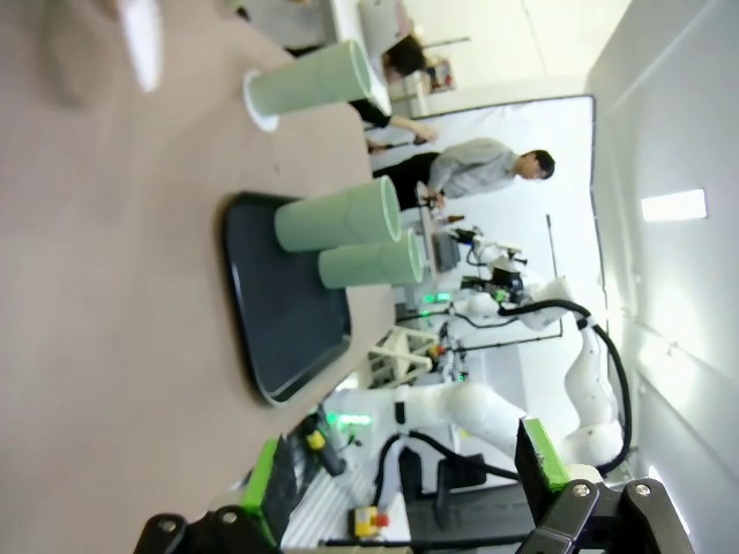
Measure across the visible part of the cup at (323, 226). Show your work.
True size ≈ 17.5 cm
Edge pixels: (279, 240), (399, 205)
Apparent size = √((399 - 279)² + (240 - 205)²) = 125 px
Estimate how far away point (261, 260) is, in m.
0.528
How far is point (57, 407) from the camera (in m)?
0.223
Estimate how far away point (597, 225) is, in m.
3.097
